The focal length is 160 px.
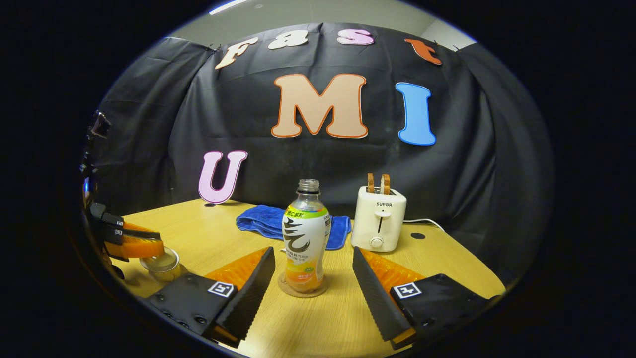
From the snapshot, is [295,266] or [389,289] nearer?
[389,289]

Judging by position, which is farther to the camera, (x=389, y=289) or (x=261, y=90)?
(x=261, y=90)

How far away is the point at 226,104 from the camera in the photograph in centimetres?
65.2

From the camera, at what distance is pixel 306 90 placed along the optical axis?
0.54 m

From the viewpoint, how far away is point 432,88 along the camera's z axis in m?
0.46

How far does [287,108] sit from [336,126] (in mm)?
211

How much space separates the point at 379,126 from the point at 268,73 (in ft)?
1.93

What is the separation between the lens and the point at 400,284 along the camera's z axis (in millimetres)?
76

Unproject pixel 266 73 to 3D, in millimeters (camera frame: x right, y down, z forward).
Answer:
(-252, -596, 563)

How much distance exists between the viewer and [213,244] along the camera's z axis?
0.34 metres

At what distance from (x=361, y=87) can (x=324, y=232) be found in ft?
2.02

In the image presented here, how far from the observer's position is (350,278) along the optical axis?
274 mm

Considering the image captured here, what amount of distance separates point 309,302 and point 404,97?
2.593 feet

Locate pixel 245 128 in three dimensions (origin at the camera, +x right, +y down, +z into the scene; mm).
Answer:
(-346, -294, 658)

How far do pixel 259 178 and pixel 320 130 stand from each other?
0.37m

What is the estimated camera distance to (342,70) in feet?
1.68

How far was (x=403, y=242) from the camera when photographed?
427mm

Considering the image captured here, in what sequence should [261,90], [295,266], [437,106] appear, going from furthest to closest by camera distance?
[261,90], [437,106], [295,266]

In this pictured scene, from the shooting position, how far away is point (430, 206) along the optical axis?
56.5 centimetres

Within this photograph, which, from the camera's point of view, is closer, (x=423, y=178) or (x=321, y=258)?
(x=321, y=258)

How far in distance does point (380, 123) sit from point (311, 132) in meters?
0.28

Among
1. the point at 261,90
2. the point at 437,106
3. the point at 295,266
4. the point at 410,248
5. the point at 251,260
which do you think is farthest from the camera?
the point at 261,90

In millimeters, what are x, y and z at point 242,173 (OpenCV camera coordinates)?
(-376, -54, 719)
